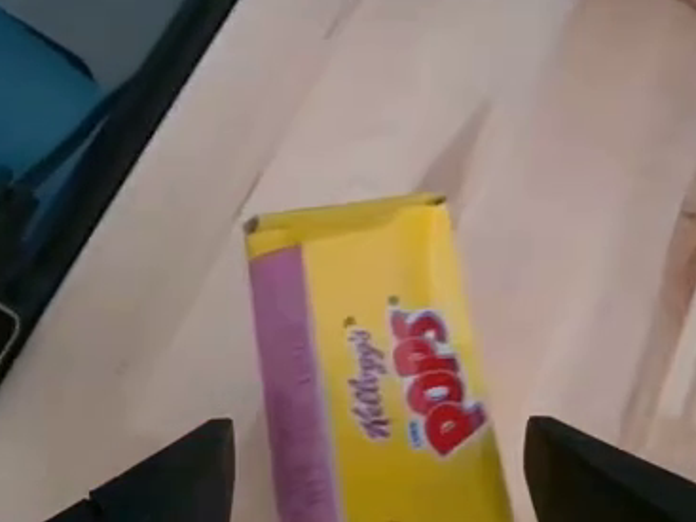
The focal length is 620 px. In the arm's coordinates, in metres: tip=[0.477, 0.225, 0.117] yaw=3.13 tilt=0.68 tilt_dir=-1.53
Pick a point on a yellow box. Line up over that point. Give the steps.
Yellow box: pixel (389, 488)
Spot straight below the gripper: (387, 439)
Error right in the image ≈ 0.000 m
Error up in the image ≈ -0.009 m
Image right, in the arm's axes = (cos(yaw), sin(yaw)) = (cos(3.13), sin(3.13)) = (-1.000, 0.012)
Image up, in the arm's axes = (-sin(yaw), cos(yaw)) = (-0.012, -1.000)
Move = error right × image right + error up × image up = 0.000 × (-1.000, 0.012) + (-0.009) × (-0.012, -1.000) = (0.000, 0.009) m
Goal = tip + move = (0.477, 0.225) + (0.000, 0.009) = (0.477, 0.234) m
Length of the move = √(0.000² + 0.009²) = 0.009 m
Lined up already (within 0.02 m)? 0.009 < 0.02, so yes
